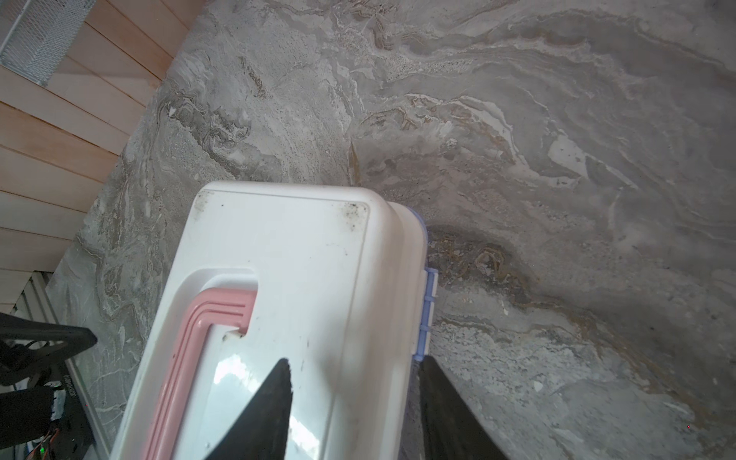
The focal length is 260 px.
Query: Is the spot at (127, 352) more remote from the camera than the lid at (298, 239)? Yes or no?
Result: Yes
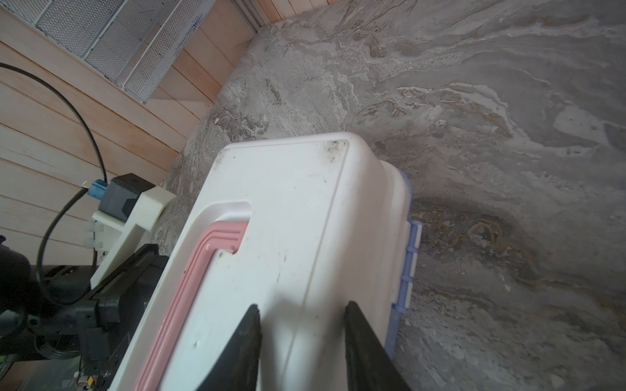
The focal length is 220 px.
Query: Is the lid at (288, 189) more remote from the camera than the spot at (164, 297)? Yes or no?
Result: No
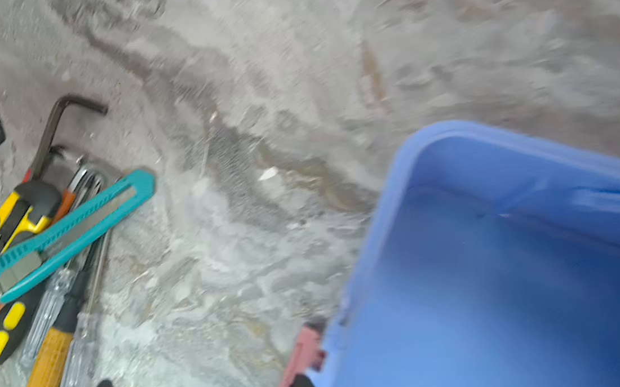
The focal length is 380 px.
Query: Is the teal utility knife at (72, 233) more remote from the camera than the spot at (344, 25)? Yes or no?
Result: No
